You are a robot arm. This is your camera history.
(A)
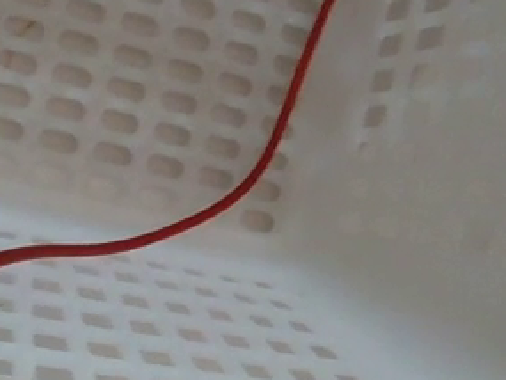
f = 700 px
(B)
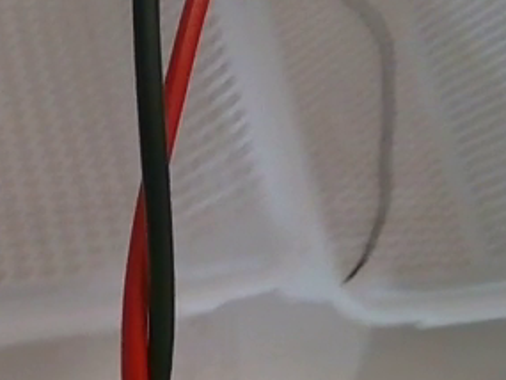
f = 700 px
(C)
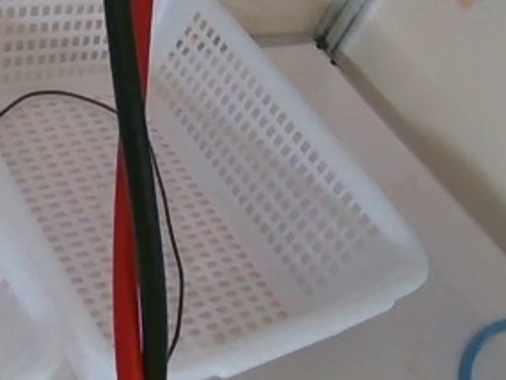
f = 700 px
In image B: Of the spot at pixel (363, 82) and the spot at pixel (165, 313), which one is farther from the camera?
the spot at pixel (363, 82)
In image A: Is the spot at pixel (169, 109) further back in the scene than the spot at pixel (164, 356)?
yes
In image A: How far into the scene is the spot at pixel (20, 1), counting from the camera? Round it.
about 19 centimetres
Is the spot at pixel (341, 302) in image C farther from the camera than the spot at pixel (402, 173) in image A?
yes
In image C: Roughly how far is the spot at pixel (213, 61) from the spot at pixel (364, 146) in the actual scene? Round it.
about 22 centimetres
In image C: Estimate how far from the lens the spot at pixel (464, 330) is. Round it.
about 63 centimetres
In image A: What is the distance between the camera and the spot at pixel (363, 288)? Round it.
about 20 centimetres
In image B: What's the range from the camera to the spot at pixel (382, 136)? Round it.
about 58 centimetres
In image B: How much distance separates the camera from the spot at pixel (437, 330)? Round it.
about 54 centimetres
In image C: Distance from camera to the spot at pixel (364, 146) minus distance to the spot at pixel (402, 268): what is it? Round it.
about 27 centimetres
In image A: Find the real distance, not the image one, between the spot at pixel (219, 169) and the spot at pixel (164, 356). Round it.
about 9 centimetres
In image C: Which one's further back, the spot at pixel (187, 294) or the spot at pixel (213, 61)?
the spot at pixel (213, 61)
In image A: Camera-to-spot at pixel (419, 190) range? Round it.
about 19 centimetres
